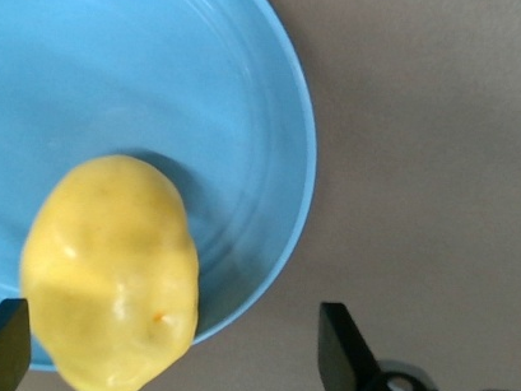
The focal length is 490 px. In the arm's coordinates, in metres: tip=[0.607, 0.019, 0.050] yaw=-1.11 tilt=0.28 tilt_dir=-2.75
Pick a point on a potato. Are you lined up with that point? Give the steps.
Potato: pixel (112, 271)
Spot straight below the gripper: (180, 292)
Gap right in the picture ≈ -0.021 m
Gap up in the picture ≈ 0.016 m
Picture right, in the arm's axes = (cos(yaw), sin(yaw)) = (cos(-1.11), sin(-1.11)) = (0.445, -0.896)
Picture up, in the arm's axes = (-sin(yaw), cos(yaw)) = (0.896, 0.445)
Move = gap right * picture right + gap up * picture up = -0.021 * (0.445, -0.896) + 0.016 * (0.896, 0.445) = (0.005, 0.026) m
Target = tip + move = (0.607, 0.019) + (0.005, 0.026) = (0.612, 0.045) m
Distance to move = sqrt(0.005^2 + 0.026^2) = 0.026 m
Lined up (within 0.02 m)? 0.026 >= 0.02, so no
